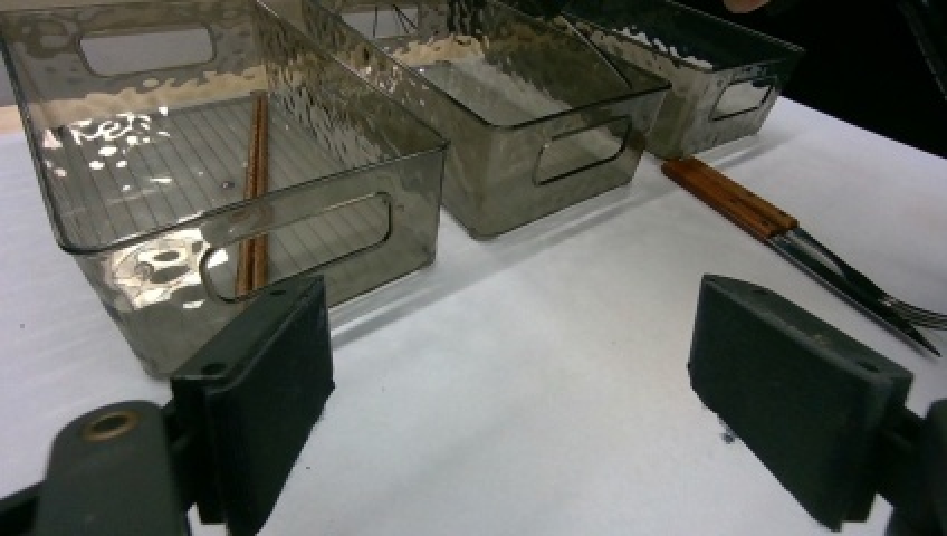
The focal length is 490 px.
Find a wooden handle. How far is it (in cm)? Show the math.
Pixel: (731, 199)
Endpoints: (667, 161), (783, 233)
Apparent size = √((783 − 667)² + (233 − 161)²) = 137 px
Physical size ≈ 9.9 cm
Depth = focal length × physical size / apparent size = 490 × 9.9 / 137 = 35.4 cm
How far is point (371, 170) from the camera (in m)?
0.208
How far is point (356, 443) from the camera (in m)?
0.195
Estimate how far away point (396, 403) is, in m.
0.211
